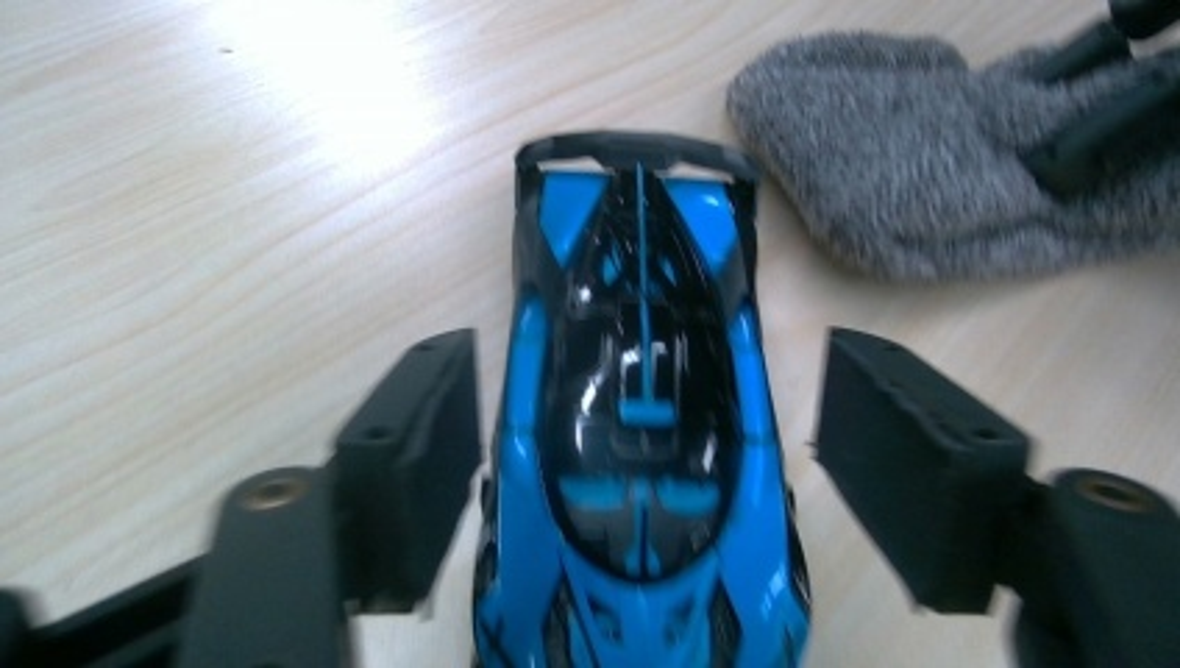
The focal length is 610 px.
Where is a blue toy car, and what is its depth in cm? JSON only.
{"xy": [641, 571], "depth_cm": 11.9}
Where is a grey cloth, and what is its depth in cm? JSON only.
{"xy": [891, 132], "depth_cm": 18.5}
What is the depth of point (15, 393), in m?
0.153
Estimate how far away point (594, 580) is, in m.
0.118
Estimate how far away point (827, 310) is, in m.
0.187
